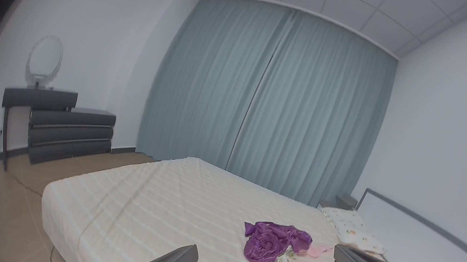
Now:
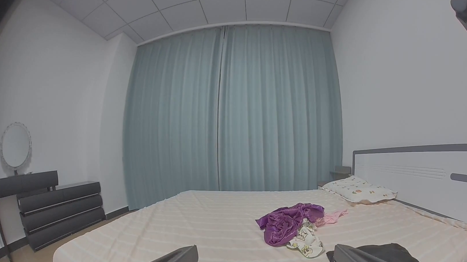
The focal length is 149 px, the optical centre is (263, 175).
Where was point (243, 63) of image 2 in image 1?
[299, 54]
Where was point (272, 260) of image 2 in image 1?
out of view
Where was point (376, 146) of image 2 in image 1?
[390, 196]
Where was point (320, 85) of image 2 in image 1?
[365, 109]
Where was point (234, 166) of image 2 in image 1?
[248, 151]
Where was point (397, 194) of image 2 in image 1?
[386, 252]
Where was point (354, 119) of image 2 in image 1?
[383, 158]
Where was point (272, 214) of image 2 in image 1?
[262, 226]
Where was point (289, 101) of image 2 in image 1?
[328, 112]
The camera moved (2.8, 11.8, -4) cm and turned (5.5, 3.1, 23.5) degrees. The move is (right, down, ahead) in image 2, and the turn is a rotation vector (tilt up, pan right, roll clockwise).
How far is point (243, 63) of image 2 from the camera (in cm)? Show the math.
Match in image 1: (299, 54)
Lens distortion: too large to triangulate
Estimated depth ~ 177.1 cm
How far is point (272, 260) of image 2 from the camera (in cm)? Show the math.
Match in image 1: out of view, so can't triangulate
Estimated depth ~ 47.6 cm
